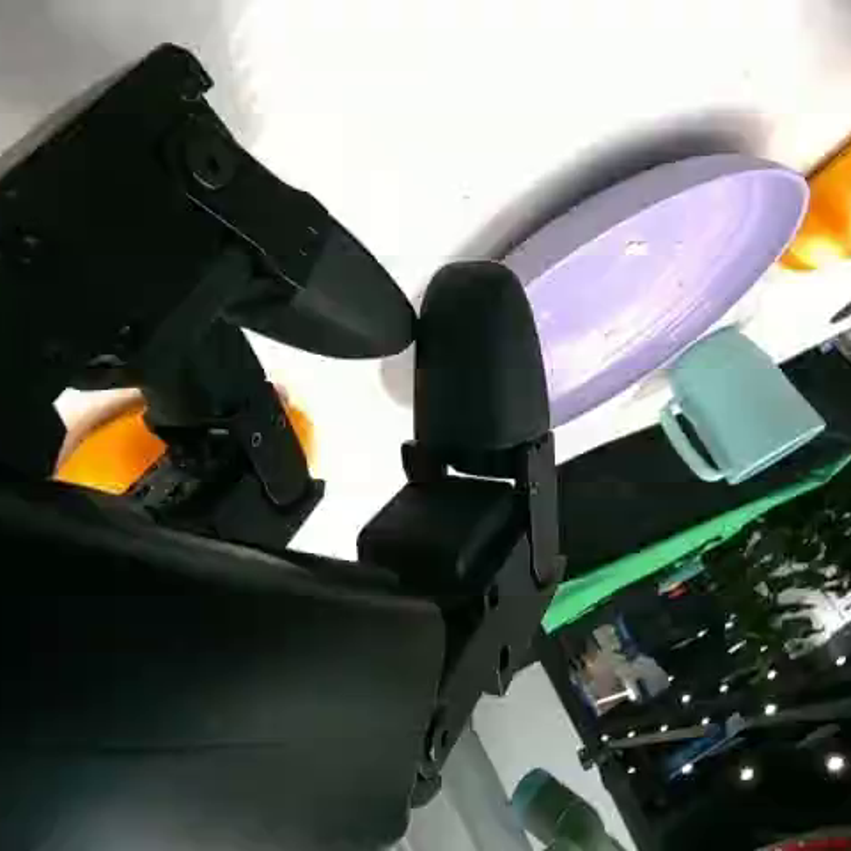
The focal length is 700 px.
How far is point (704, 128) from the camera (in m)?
0.254
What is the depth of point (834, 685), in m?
4.054
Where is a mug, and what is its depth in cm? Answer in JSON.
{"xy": [745, 408], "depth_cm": 47.9}
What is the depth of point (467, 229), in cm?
23.3
